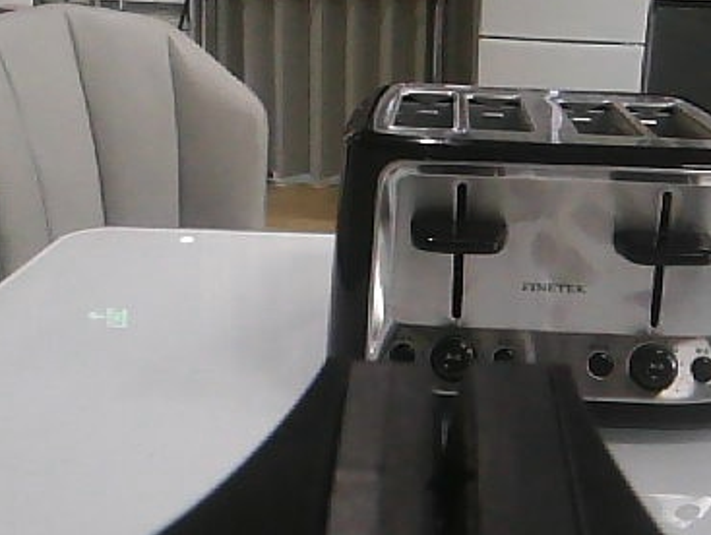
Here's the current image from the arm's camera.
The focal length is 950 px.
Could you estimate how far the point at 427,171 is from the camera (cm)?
Around 52.3 cm
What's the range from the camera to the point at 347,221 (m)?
Around 0.542 m
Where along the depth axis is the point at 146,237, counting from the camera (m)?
Around 0.927 m
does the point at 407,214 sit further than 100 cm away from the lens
No
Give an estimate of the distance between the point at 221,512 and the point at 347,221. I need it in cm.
Around 45.9 cm
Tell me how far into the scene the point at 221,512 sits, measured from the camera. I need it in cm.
Around 8.6 cm
